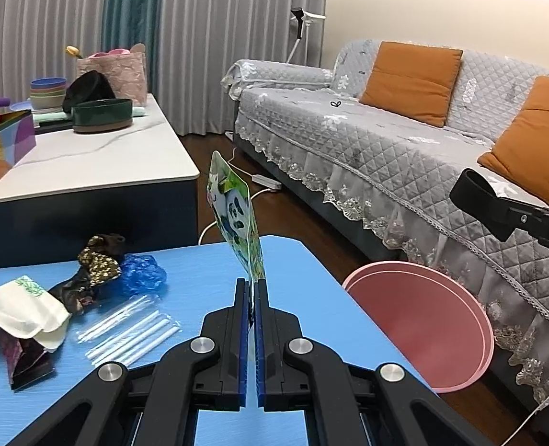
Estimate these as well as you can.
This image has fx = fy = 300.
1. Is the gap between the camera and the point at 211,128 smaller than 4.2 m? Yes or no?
Yes
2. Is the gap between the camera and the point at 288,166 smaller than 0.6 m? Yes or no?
No
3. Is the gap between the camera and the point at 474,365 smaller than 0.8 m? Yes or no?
Yes
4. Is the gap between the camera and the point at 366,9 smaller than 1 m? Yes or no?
No
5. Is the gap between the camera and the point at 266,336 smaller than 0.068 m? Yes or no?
No
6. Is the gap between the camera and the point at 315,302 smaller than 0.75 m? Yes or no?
Yes
